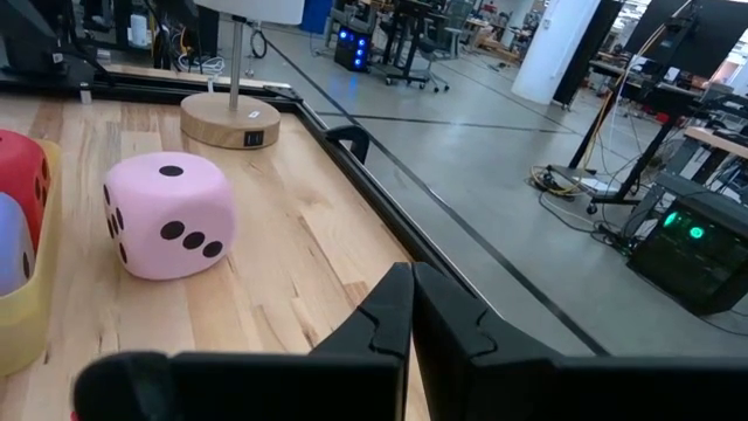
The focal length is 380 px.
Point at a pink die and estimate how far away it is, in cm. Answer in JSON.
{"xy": [167, 188], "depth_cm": 27.6}
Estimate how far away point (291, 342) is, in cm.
29.0
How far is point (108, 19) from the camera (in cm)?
299.0
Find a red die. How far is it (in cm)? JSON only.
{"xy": [25, 170], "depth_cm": 26.3}
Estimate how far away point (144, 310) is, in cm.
27.9
